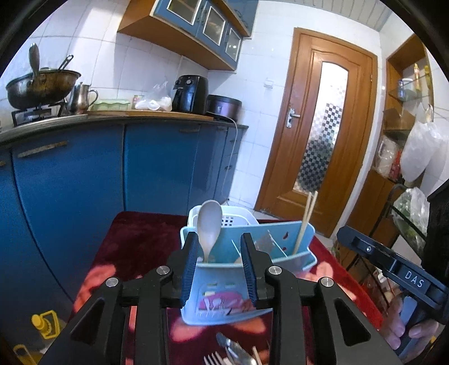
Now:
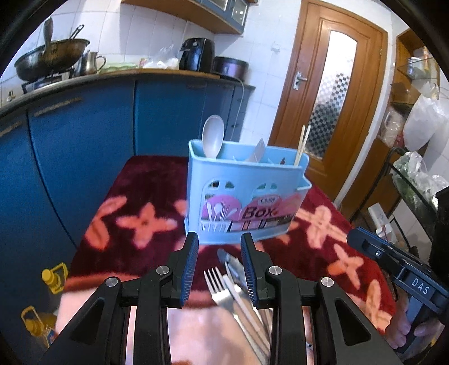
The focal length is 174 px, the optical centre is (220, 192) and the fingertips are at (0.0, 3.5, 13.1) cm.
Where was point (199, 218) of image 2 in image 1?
[196, 308]
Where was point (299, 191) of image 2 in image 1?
[304, 270]
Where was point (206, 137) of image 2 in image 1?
[201, 224]
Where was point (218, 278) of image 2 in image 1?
[218, 361]
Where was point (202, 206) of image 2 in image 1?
[199, 300]
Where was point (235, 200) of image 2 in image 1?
[235, 294]
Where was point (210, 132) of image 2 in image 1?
[206, 218]
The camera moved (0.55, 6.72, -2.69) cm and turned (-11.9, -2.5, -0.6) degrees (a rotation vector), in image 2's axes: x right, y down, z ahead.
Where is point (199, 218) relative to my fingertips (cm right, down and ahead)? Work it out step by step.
In image 1: (196, 308)
Lens distortion: too large to triangulate
Depth by eye ≈ 22.9 cm
Right of the camera = (x - centre x) × depth / focal length = (199 - 220) × 22.9 / 174 = -2.8 cm
Down from the camera = (y - centre y) × depth / focal length = (218 - 192) × 22.9 / 174 = 3.4 cm
From the fingertips = (right, down, depth) - fingertips = (-2.8, 3.4, 22.9) - (0.0, 3.5, 13.1) = (-2.8, -0.1, 9.8) cm
Between the fingers? no
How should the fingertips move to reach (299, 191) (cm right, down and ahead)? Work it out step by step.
In image 1: (304, 270)
Lens distortion: too large to triangulate
Depth by eye ≈ 24.3 cm
Right of the camera ≈ 11.8 cm
Down from the camera ≈ -0.1 cm
From the fingertips = (right, down, depth) - fingertips = (11.8, -0.1, 24.3) - (0.0, 3.5, 13.1) = (11.8, -3.6, 11.2) cm
Between the fingers? no
